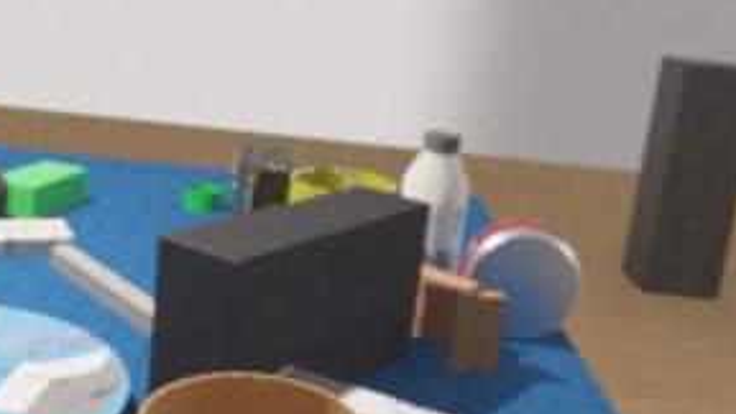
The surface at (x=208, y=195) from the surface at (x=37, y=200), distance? ~167 mm.
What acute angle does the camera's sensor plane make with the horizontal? ~76 deg.
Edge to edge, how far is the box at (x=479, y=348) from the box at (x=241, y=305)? ~25 mm.
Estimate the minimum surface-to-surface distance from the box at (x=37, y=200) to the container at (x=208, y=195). ~95 mm.
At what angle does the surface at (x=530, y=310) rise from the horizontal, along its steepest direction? ~90 deg.
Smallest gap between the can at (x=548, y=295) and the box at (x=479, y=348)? ~49 mm.
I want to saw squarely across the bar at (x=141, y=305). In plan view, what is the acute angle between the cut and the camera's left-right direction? ~44 deg.
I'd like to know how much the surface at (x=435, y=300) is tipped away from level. ~90 deg.
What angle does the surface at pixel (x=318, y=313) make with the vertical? ~0 deg.
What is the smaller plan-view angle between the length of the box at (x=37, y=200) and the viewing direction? ~13 deg.
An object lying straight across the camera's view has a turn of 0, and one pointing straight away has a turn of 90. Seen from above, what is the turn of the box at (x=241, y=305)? ~58 deg.
